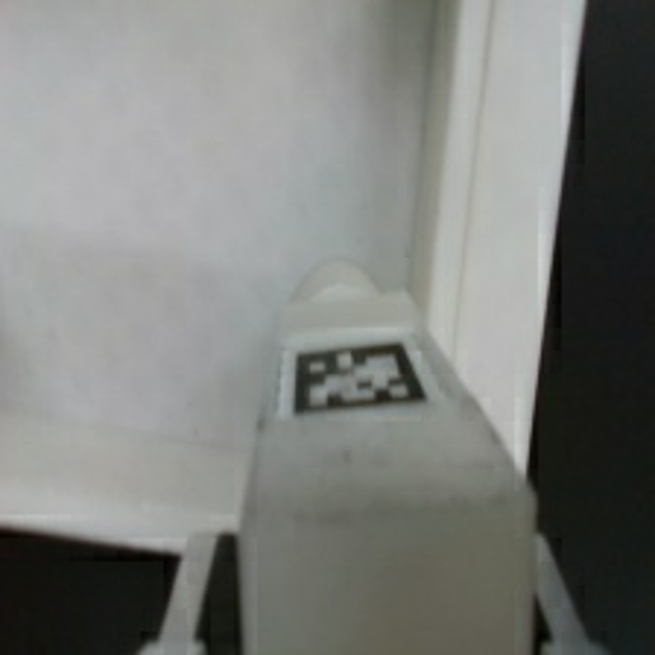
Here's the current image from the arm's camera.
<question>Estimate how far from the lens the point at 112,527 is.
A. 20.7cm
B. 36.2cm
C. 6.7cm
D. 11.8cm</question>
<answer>D. 11.8cm</answer>
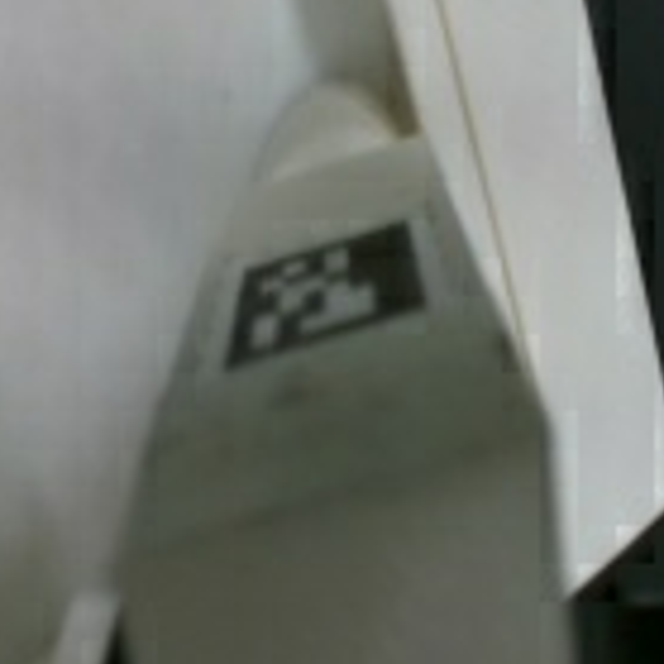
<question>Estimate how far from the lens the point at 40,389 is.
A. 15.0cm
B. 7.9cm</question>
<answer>A. 15.0cm</answer>
